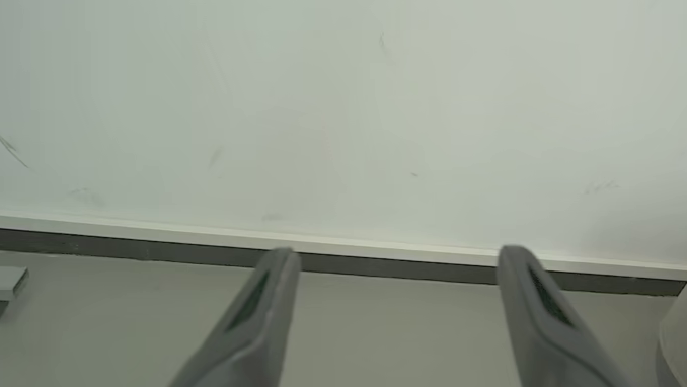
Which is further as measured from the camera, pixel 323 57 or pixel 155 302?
pixel 155 302

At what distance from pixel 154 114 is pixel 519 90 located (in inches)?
17.63

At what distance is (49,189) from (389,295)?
1.584 feet

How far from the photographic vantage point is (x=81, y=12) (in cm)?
55.0

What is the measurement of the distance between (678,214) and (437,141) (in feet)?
1.361

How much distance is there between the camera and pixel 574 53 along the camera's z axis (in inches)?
22.81

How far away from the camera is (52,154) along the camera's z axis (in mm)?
649

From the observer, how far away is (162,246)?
0.732 metres

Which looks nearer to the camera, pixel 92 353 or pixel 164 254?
pixel 92 353

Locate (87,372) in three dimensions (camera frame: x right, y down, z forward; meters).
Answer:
(-0.294, 0.206, 0.595)

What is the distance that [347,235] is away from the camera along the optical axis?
0.735m

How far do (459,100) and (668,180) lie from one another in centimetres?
35.2

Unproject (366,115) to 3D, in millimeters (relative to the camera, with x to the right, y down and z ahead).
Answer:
(27, -97, 624)

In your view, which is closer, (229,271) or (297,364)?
(297,364)

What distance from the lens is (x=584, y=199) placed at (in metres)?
0.706

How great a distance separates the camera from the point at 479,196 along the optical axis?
700mm

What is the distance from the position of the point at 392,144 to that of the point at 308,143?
0.109 meters

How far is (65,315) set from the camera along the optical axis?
65.6cm

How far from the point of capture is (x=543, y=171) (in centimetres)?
67.7

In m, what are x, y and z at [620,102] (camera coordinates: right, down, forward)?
(0.357, -0.118, 0.619)

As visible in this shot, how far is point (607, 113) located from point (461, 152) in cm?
19.7
